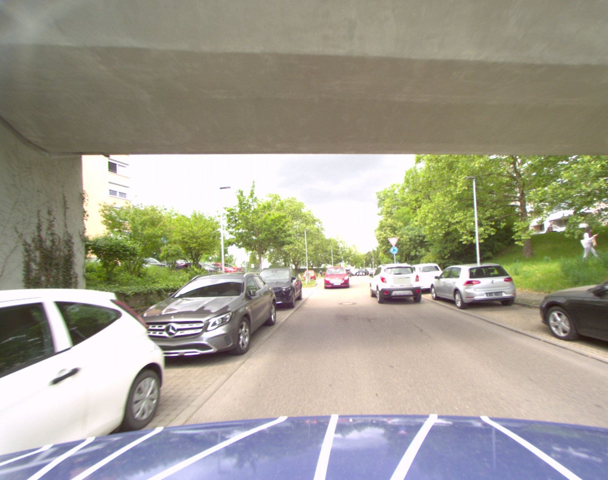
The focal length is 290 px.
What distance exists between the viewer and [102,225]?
12.9 m

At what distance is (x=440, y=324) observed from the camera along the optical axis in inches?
299

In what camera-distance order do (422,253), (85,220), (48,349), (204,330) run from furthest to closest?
(422,253) > (85,220) > (204,330) > (48,349)

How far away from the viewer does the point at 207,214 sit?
62.7 feet

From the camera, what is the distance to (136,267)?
509 inches

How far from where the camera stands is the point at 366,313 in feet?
33.3

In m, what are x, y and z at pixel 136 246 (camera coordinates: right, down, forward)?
(-6.83, 0.35, 13.04)

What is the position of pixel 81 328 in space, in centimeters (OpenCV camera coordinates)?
(-184, 76, 262)

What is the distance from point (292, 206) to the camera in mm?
63985

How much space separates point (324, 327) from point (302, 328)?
62cm

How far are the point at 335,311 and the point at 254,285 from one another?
4461 millimetres

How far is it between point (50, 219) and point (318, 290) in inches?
588

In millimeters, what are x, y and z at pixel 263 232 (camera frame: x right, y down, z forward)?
(-3492, -556, 28035)

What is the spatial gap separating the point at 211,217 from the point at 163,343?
15.3m

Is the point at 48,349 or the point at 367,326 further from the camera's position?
the point at 367,326

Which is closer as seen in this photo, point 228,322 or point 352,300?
point 228,322

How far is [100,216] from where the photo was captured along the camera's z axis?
39.8 feet

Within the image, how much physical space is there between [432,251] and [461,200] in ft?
28.0

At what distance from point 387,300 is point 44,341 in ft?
32.6

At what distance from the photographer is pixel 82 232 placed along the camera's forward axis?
914 centimetres

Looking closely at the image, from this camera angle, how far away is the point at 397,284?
10512mm

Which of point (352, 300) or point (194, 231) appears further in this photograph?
point (194, 231)

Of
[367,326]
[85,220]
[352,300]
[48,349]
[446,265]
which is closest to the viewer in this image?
[48,349]
